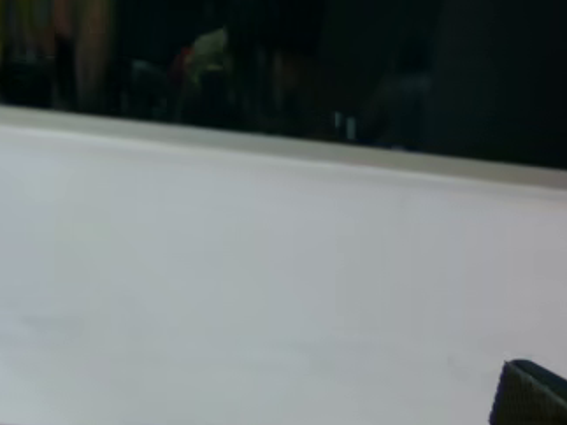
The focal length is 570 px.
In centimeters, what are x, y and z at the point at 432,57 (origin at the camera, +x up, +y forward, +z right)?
(18.6, 70.1, 17.6)

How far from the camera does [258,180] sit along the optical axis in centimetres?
62.6

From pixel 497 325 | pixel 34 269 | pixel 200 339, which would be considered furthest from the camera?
pixel 497 325

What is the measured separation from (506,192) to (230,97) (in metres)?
0.331

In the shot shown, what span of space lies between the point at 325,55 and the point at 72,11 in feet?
0.990

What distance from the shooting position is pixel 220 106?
2.229ft

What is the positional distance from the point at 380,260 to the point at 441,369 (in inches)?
6.22

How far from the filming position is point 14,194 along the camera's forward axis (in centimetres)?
59.3

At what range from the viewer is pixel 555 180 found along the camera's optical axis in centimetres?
69.7

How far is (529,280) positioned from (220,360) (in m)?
0.369

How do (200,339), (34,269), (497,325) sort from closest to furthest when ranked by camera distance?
(34,269), (200,339), (497,325)

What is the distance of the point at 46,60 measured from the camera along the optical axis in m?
0.640

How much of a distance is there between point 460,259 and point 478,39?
0.263 metres

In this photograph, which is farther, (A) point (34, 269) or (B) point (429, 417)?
(B) point (429, 417)

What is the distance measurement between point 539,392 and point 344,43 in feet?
2.099

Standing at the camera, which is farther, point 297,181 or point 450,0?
point 450,0

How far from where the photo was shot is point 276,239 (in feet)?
2.111

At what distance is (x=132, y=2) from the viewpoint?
2.107 feet

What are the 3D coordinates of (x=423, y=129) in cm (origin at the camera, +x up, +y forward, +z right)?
(10.2, 71.7, 16.9)

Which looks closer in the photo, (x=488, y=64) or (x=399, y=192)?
(x=399, y=192)

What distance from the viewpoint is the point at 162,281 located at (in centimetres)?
63.6

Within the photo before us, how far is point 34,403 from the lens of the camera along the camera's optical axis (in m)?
0.646

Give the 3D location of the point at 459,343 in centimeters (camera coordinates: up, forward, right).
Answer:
(-15.4, 70.0, 20.4)
